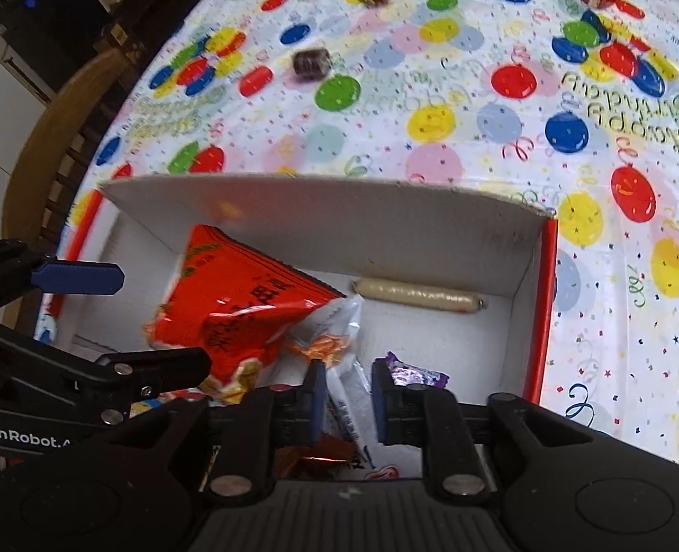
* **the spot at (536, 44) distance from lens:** 0.315 m
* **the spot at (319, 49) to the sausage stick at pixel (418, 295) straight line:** 0.268 m
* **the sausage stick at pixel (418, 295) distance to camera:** 0.252 m
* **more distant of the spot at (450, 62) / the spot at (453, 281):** The spot at (450, 62)
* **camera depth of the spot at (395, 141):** 0.311 m
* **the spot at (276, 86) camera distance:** 0.374 m
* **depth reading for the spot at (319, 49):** 0.350 m
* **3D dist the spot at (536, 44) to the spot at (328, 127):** 0.235 m
